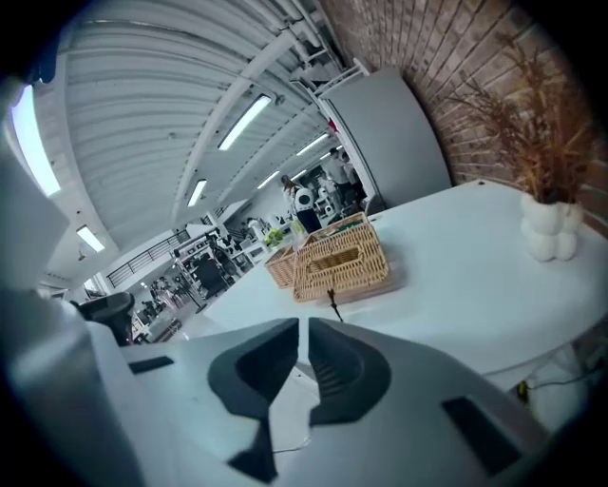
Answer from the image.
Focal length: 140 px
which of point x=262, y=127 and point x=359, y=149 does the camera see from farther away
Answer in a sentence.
Point x=262, y=127 lies farther out.

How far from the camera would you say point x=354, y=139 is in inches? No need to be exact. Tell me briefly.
31 inches, roughly.

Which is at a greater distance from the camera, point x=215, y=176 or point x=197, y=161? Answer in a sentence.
Point x=215, y=176 is the farther one.

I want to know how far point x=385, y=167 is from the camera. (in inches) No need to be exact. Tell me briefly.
Close to 31 inches.

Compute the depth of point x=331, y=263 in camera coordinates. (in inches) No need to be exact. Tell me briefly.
11 inches from the camera.

